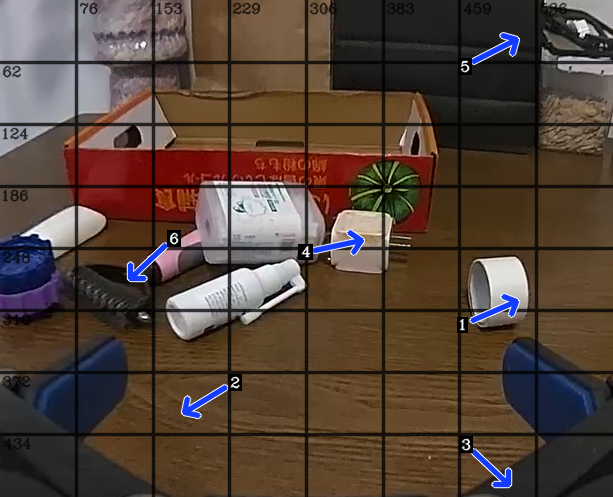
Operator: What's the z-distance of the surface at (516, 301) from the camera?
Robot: 34.3 cm
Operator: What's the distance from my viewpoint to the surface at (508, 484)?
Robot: 6.3 cm
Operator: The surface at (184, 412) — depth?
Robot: 30.3 cm
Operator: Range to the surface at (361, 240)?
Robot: 42.1 cm
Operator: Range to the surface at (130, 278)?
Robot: 39.9 cm
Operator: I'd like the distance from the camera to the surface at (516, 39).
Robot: 62.0 cm
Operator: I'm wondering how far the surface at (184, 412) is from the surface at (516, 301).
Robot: 20.8 cm
